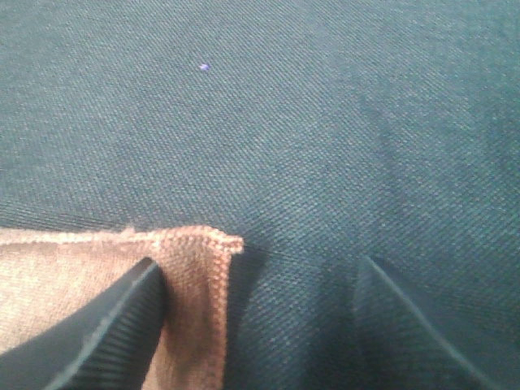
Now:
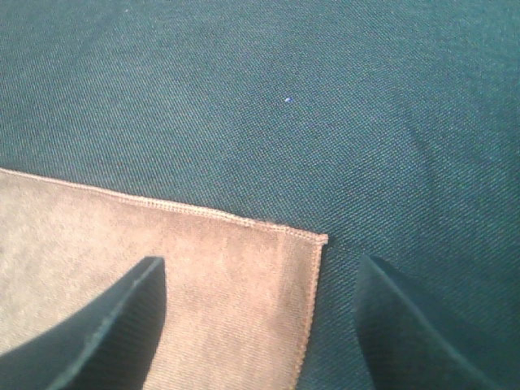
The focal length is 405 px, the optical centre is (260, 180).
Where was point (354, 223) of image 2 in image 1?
[290, 217]
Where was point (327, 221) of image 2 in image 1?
[253, 215]
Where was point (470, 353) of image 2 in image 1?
on the gripper
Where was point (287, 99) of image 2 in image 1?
[204, 67]
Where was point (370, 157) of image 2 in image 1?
[309, 131]
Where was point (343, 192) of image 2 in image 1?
[275, 176]
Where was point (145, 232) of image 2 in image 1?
out of view
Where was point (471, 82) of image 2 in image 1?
[429, 43]
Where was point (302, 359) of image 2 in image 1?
out of view
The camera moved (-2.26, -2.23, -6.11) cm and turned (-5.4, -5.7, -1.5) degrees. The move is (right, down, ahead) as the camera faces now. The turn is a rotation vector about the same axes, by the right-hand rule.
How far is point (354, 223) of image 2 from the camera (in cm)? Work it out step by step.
Same point in image 1: (290, 217)
Lens distortion: small
With the camera's turn undone = (290, 217) rotated by (5.4, 5.7, 1.5) degrees = (330, 180)
Shift in y = 180 - 223 = -43 px
Pixels from centre = 180 - 180 = 0 px
Depth = (focal length · move down - pixels from centre · move ahead) / shift = (405 · (-2.23) - 0 · (-6.11)) / (-43) = (-903.15 - 0) / (-43) = -903.15 / (-43) = 21.0 cm
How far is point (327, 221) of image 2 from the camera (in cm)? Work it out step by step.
Same point in image 1: (253, 215)
Lens distortion: small
With the camera's turn undone = (253, 215) rotated by (5.4, 5.7, 1.5) degrees = (293, 177)
Shift in y = 177 - 221 = -44 px
Pixels from centre = 177 - 180 = -3 px
Depth = (focal length · move down - pixels from centre · move ahead) / shift = (405 · (-2.23) - (-3) · (-6.11)) / (-44) = (-903.15 - 18.33) / (-44) = -921.48 / (-44) = 20.9 cm
